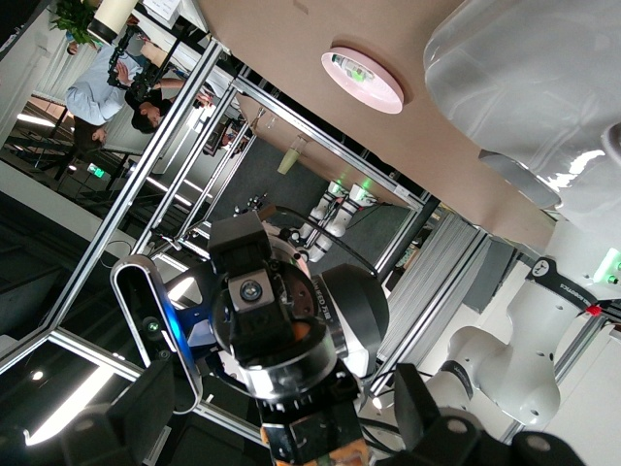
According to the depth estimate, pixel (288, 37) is 0.782 m from the camera.
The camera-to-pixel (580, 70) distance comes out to 0.141 m.
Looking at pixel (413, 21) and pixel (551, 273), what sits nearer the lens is pixel (413, 21).
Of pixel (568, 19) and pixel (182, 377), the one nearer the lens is pixel (568, 19).
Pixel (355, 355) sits 0.374 m from the camera.
